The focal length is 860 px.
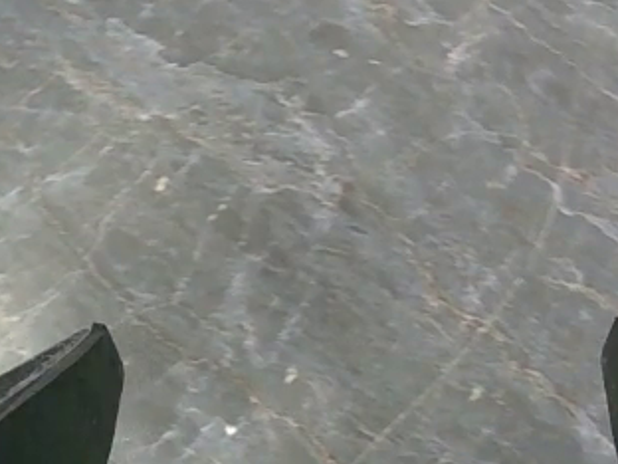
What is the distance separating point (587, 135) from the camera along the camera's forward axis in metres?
0.288

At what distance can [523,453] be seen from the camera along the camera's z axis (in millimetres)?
258

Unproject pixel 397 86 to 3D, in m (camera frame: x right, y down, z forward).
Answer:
(0.030, -0.049, 0.289)

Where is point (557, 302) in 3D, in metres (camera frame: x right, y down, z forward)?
(0.081, 0.023, 0.272)

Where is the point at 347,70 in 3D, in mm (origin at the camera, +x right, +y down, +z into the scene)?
(14, -54, 290)

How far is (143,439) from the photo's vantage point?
0.256 metres

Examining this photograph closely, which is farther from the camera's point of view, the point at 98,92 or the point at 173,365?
the point at 98,92

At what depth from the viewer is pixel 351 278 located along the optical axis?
27.1 centimetres

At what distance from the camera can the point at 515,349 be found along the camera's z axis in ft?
0.876

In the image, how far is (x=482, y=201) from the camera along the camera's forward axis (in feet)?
0.917

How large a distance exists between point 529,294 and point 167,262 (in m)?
0.115

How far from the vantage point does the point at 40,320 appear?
10.38 inches

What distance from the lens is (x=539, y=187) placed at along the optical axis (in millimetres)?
282

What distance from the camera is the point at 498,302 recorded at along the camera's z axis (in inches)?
10.67

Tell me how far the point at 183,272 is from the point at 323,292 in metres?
0.044

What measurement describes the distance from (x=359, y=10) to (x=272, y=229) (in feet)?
0.274

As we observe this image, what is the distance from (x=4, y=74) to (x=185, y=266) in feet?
0.285

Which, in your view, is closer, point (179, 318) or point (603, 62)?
point (179, 318)

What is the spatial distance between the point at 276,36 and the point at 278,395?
0.120m

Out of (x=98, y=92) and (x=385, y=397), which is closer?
(x=385, y=397)

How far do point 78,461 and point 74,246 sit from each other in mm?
151
